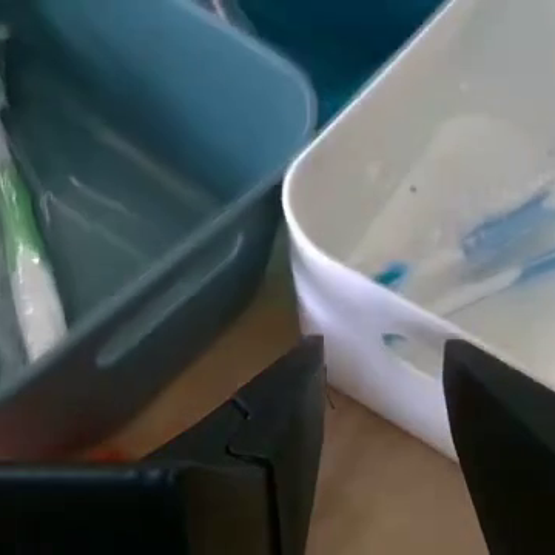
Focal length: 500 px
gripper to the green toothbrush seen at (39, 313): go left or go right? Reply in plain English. Horizontally, the green toothbrush seen at (39, 313) is offset from the gripper to the left.
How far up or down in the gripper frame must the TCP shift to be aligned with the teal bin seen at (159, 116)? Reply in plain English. According to the wrist camera, the teal bin seen at (159, 116) sits relative to the claw's center line at 49 mm up.
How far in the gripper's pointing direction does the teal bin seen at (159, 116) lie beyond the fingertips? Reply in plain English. The approach-axis offset between the TCP and the teal bin seen at (159, 116) is 114 mm.
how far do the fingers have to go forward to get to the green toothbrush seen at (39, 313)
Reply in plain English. Along where the gripper points, the separation between its tips and the green toothbrush seen at (39, 313) is 56 mm.
